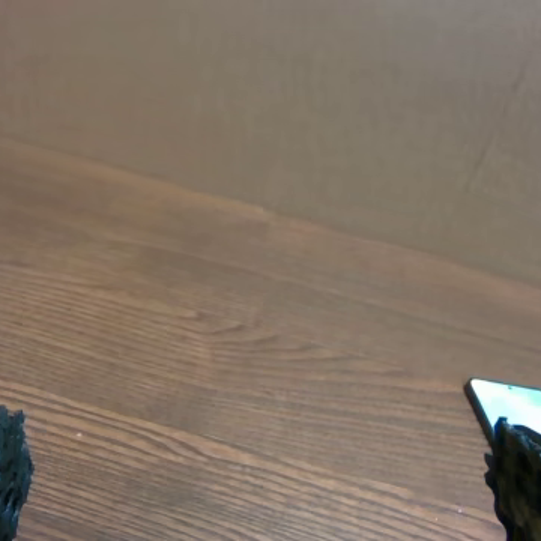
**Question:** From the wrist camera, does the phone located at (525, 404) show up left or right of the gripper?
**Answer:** I'd say right.

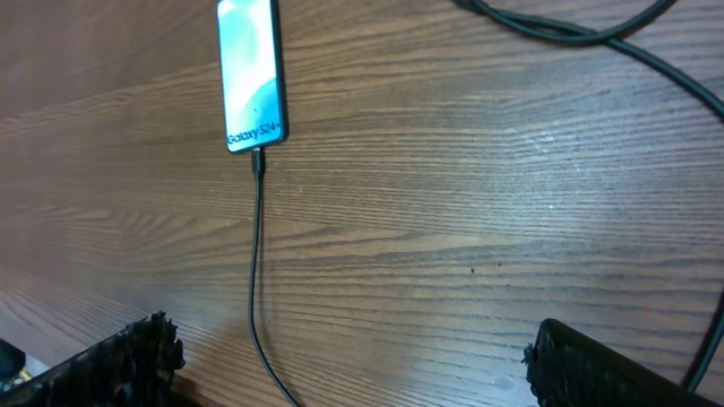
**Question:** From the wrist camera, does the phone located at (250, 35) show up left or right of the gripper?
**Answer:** I'd say left.

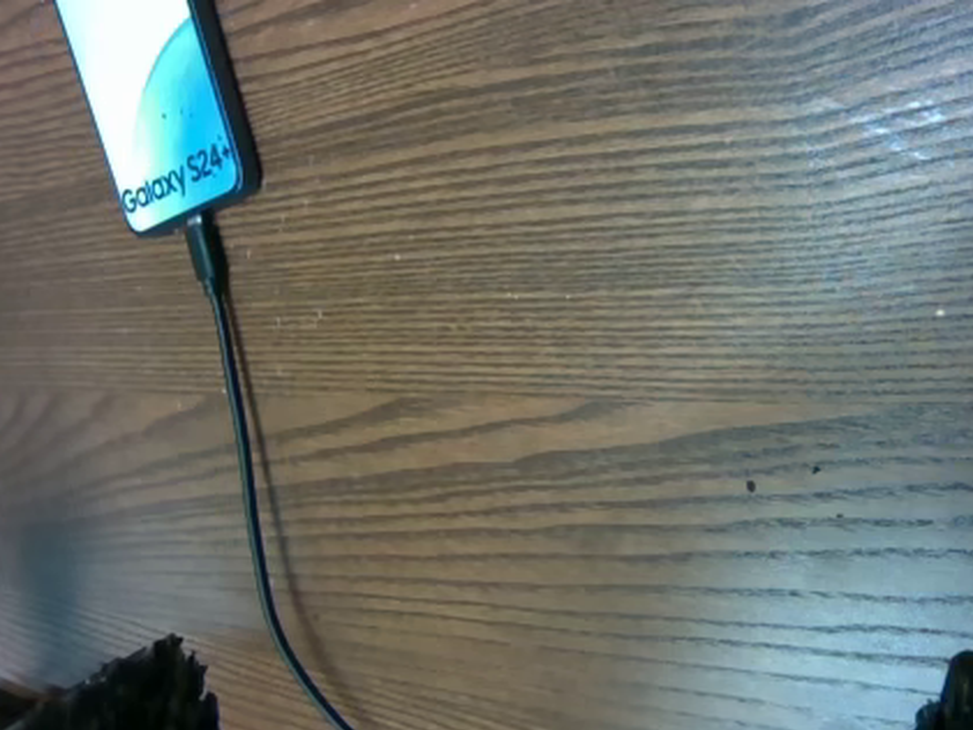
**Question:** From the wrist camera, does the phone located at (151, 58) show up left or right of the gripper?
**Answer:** I'd say left.

